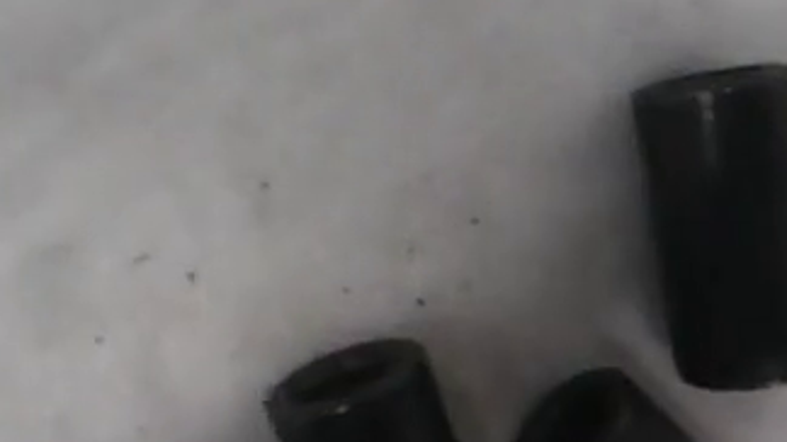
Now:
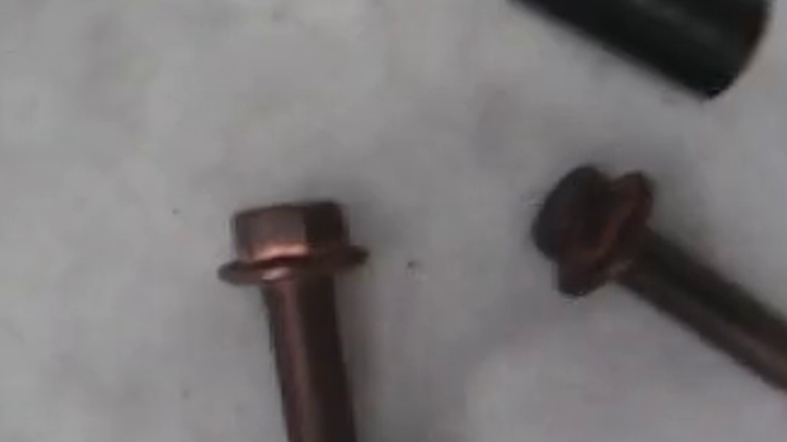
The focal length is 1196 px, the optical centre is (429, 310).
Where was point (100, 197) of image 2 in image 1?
out of view
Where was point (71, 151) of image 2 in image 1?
out of view
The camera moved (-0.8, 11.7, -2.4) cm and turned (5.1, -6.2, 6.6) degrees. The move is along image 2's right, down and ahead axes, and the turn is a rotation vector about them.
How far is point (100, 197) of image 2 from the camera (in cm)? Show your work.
Same point in image 1: out of view, so can't triangulate
Depth ≈ 15.4 cm
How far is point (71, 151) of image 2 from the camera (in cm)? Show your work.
Same point in image 1: out of view, so can't triangulate
Depth ≈ 15.3 cm
